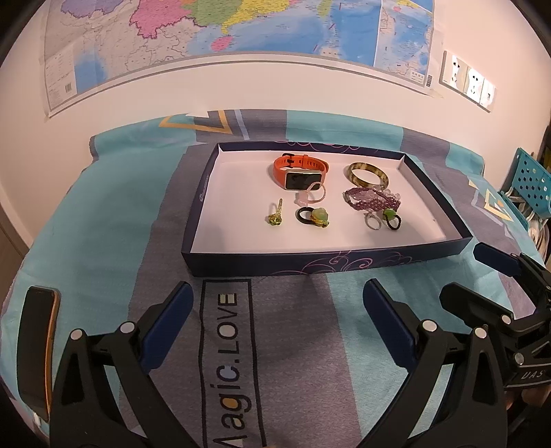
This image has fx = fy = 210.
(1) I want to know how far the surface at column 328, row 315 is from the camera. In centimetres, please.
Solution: Around 14.7 centimetres.
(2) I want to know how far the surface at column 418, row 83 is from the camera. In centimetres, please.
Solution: Around 30.0 centimetres.
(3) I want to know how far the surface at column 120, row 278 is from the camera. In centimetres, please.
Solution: Around 15.0 centimetres.
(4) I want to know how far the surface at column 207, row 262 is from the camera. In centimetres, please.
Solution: Around 14.8 centimetres.
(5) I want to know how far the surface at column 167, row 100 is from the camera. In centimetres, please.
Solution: Around 31.5 centimetres.
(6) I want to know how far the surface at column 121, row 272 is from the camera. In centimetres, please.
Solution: Around 15.4 centimetres.
